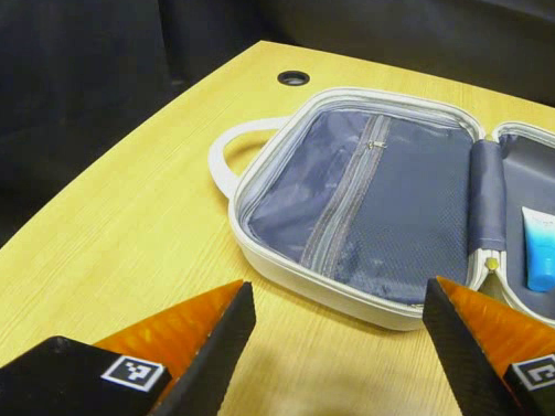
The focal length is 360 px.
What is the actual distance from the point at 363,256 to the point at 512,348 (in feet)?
0.599

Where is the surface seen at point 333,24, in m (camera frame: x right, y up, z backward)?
(0.094, 0.383, -0.566)

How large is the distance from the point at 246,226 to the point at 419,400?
209 millimetres

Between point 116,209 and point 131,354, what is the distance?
0.299 meters

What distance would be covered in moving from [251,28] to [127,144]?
42.0 cm

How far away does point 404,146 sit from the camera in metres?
0.351

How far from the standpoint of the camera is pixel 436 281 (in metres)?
0.138

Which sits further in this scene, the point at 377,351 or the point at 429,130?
the point at 429,130

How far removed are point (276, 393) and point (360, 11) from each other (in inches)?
25.33

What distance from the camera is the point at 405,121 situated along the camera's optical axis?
1.243 ft

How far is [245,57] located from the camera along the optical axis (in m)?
0.600

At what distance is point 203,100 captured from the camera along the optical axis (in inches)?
19.67

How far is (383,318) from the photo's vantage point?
0.246 meters

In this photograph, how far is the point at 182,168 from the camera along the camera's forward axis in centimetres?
40.4

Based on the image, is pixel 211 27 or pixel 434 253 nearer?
pixel 434 253

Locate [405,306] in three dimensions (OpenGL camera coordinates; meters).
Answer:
(0.085, -0.082, -0.230)

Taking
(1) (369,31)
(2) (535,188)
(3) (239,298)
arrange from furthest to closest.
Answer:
(1) (369,31) > (2) (535,188) > (3) (239,298)

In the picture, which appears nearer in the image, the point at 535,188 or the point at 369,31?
the point at 535,188

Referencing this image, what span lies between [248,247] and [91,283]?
0.172 meters

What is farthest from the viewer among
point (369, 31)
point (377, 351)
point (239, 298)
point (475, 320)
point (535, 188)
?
point (369, 31)

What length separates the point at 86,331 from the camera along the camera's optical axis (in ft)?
0.878

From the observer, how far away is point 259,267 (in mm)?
281

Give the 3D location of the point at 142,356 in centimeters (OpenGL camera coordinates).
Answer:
(-4.4, -5.4, -9.7)
